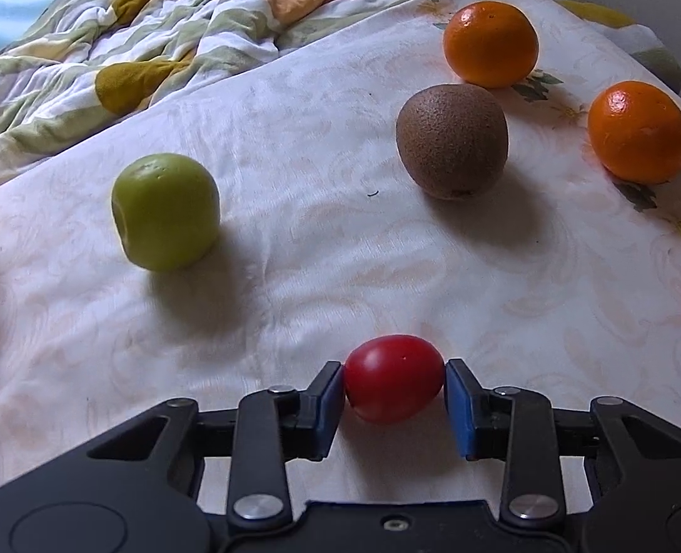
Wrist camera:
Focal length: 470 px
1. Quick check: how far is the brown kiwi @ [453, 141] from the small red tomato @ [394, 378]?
About 10.6 cm, straight-line.
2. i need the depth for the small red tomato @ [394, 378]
Around 13.5 cm.
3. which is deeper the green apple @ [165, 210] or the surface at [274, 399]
The green apple @ [165, 210] is farther.
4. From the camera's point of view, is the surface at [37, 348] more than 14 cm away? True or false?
true
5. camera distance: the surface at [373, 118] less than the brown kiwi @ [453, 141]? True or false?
false
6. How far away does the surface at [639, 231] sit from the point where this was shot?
About 18.9 cm from the camera.
